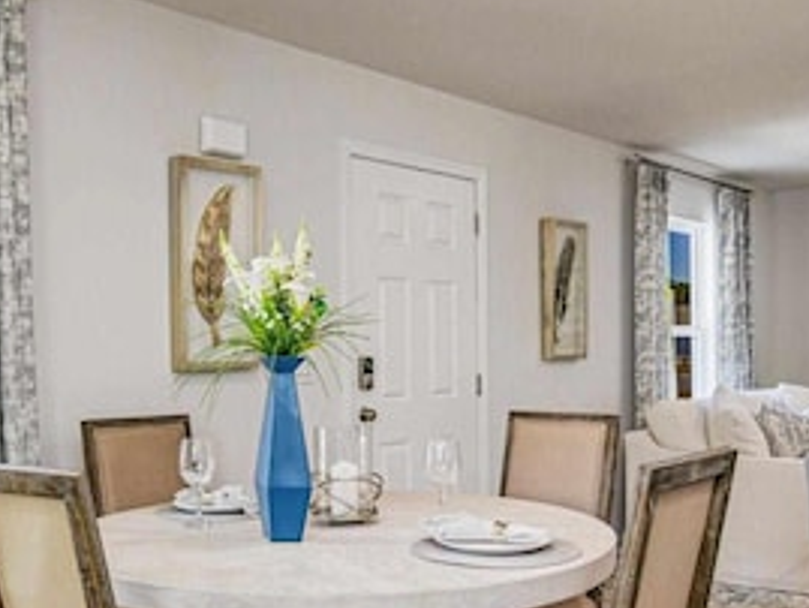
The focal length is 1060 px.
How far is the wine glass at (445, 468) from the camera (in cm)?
258.0
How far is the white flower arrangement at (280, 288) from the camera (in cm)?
238.9
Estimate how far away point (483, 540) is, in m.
2.223
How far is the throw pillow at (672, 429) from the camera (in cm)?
558.2
